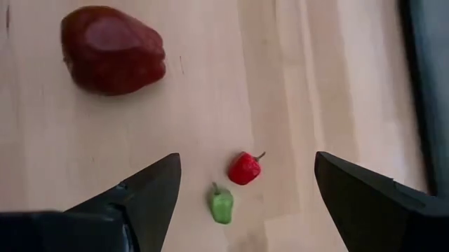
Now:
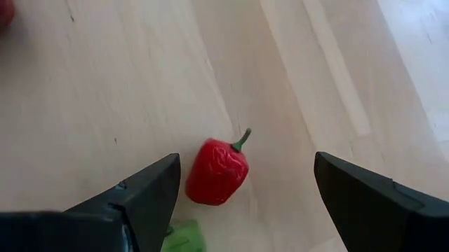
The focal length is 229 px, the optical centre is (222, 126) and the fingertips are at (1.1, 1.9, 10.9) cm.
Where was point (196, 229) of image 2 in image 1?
[231, 194]
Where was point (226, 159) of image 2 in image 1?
[251, 164]
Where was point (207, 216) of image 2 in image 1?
[234, 189]
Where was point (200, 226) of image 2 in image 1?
[232, 193]
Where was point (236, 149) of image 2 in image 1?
[256, 160]
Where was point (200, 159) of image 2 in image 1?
[238, 162]
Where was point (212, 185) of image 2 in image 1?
[241, 175]
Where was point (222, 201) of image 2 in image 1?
[244, 183]
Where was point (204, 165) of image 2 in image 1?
[240, 165]
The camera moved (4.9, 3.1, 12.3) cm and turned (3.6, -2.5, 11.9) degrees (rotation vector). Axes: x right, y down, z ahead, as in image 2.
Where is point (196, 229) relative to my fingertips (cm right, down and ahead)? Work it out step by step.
In image 1: (231, 194)
Lens distortion: small
Corrected for the turn = (231, 194) rotated by (-3.6, 2.5, -11.9) degrees = (257, 206)
Shift in x = 257 − 196 = 61 px
Pixels from centre = 257 − 222 = 35 px
Depth = (focal length × move right − pixels from centre × move ahead) ÷ shift = (229 × 4.9 − 35 × 12.3) ÷ 61 = (1122.1 − 430.5) ÷ 61 = 691.6 ÷ 61 = 11.3 cm
Right of the camera = (x − centre x) × depth ÷ focal length = (196 − 222) × 11.3 ÷ 229 = -1.3 cm
Down from the camera = (y − centre y) × depth ÷ focal length = (229 − 126) × 11.3 ÷ 229 = 5.1 cm
Offset = (right, down, depth) − fingertips = (-1.3, 5.1, 11.3) − (1.1, 1.9, 10.9) = (-2.4, 3.2, 0.4) cm
Would the fingertips close on that exact spot? no
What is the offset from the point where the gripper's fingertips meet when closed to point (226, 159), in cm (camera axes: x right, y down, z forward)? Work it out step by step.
In image 1: (251, 164)
Lens distortion: small
Corrected for the turn = (251, 164) rotated by (-3.6, 2.5, -11.9) degrees = (270, 171)
Shift in x = 270 − 226 = 44 px
Pixels from centre = 270 − 222 = 48 px
Depth = (focal length × move right − pixels from centre × move ahead) ÷ shift = (229 × 4.9 − 48 × 12.3) ÷ 44 = (1122.1 − 590.4) ÷ 44 = 531.7 ÷ 44 = 12.1 cm
Right of the camera = (x − centre x) × depth ÷ focal length = (226 − 222) × 12.1 ÷ 229 = 0.2 cm
Down from the camera = (y − centre y) × depth ÷ focal length = (159 − 126) × 12.1 ÷ 229 = 1.7 cm
Offset = (right, down, depth) − fingertips = (0.2, 1.7, 12.1) − (1.1, 1.9, 10.9) = (-0.9, -0.2, 1.2) cm
Would the fingertips close on that exact spot? maybe
